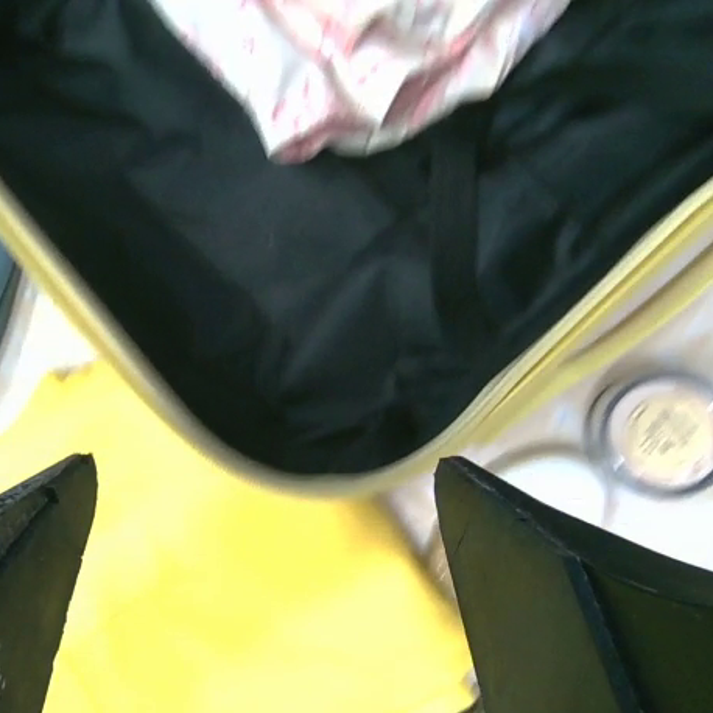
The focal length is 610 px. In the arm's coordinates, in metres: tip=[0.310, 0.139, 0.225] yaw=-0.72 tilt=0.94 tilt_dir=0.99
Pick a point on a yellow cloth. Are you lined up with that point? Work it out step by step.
Yellow cloth: at (238, 625)
Spot straight below the gripper: (337, 433)
Error right in the picture ≈ -0.055 m
Error up in the picture ≈ -0.108 m
Picture right, in the arm's axes = (cos(yaw), sin(yaw)) = (cos(-0.72), sin(-0.72)) = (0.752, -0.659)
Picture up, in the arm's axes = (-sin(yaw), cos(yaw)) = (0.659, 0.752)
Move = error right * picture right + error up * picture up = -0.055 * (0.752, -0.659) + (-0.108) * (0.659, 0.752) = (-0.113, -0.045) m
New position = tip + move = (0.310, 0.139) + (-0.113, -0.045) = (0.197, 0.094) m
Length of the move = sqrt((-0.113)^2 + (-0.045)^2) = 0.122 m
Lined up (within 0.02 m)? 0.122 >= 0.02, so no
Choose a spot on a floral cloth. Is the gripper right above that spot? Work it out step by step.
Floral cloth: at (361, 64)
Spot straight below the gripper: (337, 433)
Error right in the picture ≈ 0.016 m
Error up in the picture ≈ 0.188 m
Picture right, in the arm's axes = (cos(yaw), sin(yaw)) = (cos(-0.72), sin(-0.72)) = (0.752, -0.659)
Picture up, in the arm's axes = (-sin(yaw), cos(yaw)) = (0.659, 0.752)
Move = error right * picture right + error up * picture up = 0.016 * (0.752, -0.659) + 0.188 * (0.659, 0.752) = (0.136, 0.131) m
New position = tip + move = (0.310, 0.139) + (0.136, 0.131) = (0.446, 0.270) m
Length of the move = sqrt(0.136^2 + 0.131^2) = 0.189 m
Lined up (within 0.02 m)? 0.189 >= 0.02, so no
